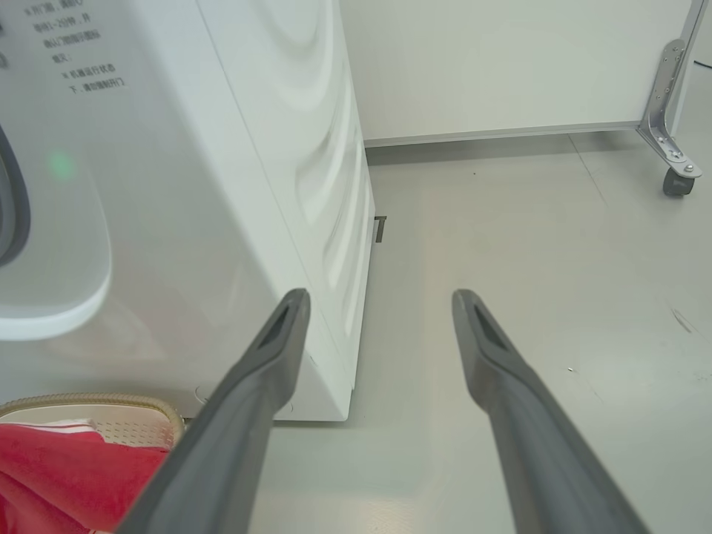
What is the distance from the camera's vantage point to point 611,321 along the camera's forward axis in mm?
522

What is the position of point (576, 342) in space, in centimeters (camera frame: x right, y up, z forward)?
(31.6, -10.7, 50.9)

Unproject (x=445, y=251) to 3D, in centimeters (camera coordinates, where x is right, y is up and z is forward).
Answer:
(16.4, 3.2, 68.7)

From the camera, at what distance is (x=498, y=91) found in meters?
0.75

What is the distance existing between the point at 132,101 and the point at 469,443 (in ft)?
1.52

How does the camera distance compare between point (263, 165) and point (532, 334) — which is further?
point (532, 334)

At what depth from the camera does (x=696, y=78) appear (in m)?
1.03

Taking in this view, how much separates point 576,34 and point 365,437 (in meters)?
0.78

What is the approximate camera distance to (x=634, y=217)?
0.67 m

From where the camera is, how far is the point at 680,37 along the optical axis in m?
0.65

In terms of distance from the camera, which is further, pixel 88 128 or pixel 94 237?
pixel 94 237

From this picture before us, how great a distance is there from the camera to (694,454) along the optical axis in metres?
0.38

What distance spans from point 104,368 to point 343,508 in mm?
310

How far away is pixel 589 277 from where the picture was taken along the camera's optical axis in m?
0.58

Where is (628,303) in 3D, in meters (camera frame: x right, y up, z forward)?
(0.415, -0.055, 0.539)

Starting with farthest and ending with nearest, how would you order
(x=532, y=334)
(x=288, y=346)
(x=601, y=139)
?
(x=601, y=139), (x=532, y=334), (x=288, y=346)

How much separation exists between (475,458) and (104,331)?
1.380 feet

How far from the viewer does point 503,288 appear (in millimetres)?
601

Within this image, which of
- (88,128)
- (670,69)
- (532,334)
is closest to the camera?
(88,128)

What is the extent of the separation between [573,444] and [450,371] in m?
0.47

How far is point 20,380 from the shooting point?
43.2 centimetres

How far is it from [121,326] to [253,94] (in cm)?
23.0

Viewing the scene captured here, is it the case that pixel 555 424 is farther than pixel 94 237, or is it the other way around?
pixel 94 237
